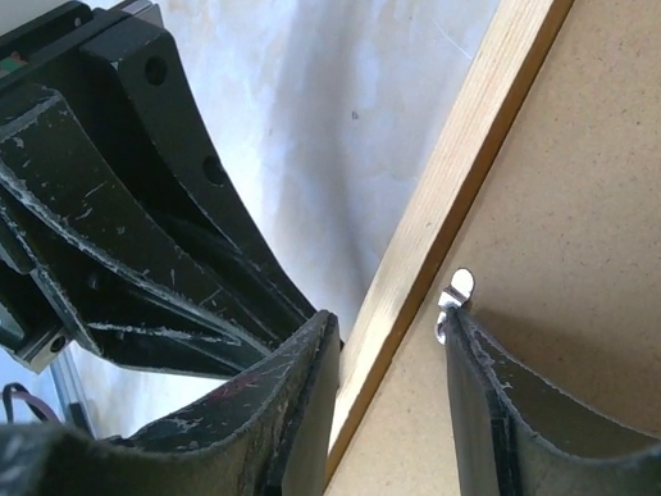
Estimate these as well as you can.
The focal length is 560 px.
Of the surface at (x=612, y=217) and the surface at (x=332, y=295), the one farther from the camera is the surface at (x=332, y=295).
Depth-wise, of the surface at (x=350, y=140) and the surface at (x=91, y=104), the nearer is the surface at (x=91, y=104).
In this photo, of the surface at (x=200, y=355) and the surface at (x=63, y=376), the one closer to the camera is the surface at (x=200, y=355).
From the lens, the surface at (x=568, y=431) is about 69 millimetres away.
The real-world distance between the surface at (x=200, y=355) and the surface at (x=332, y=295) is approximately 56 millimetres.
